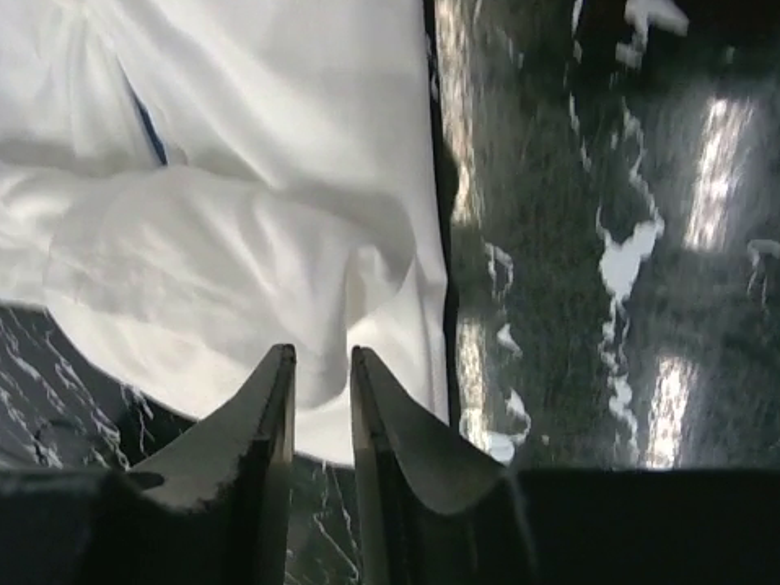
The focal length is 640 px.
L/R of the cloth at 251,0 w.r.t. gripper: Left.
forward reach from the fingertips to the cloth: 8 cm.
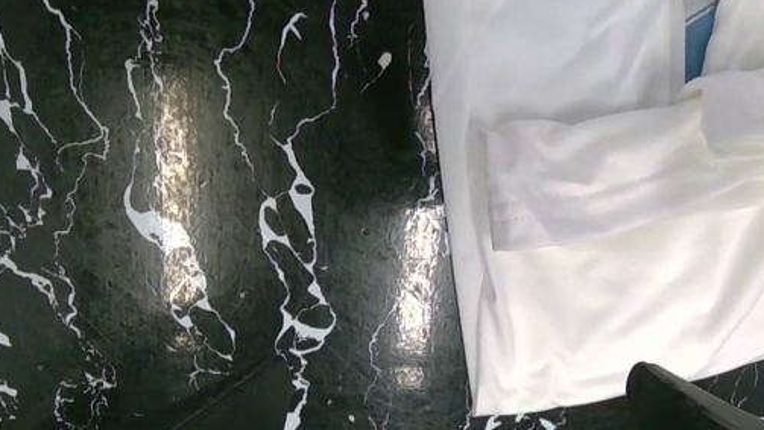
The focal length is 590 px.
L/R of the cloth at 675,225 w.r.t. gripper: Right.
forward reach from the fingertips to the cloth at 675,225: 14 cm.
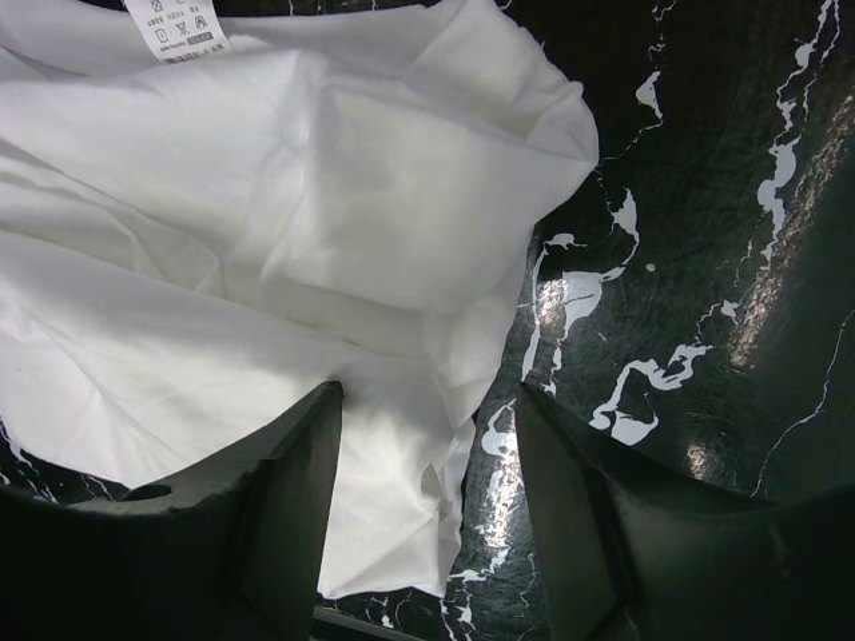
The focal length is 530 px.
L/R of the white cloth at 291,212 w.r.t. gripper: Left.
forward reach from the fingertips to the white cloth: 4 cm.
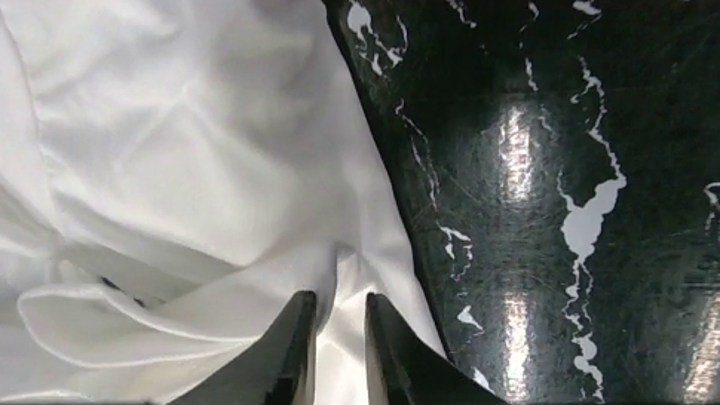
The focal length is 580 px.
L/R of the white cloth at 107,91 w.r.t. gripper: Left.
forward reach from the fingertips to the white cloth: 4 cm.
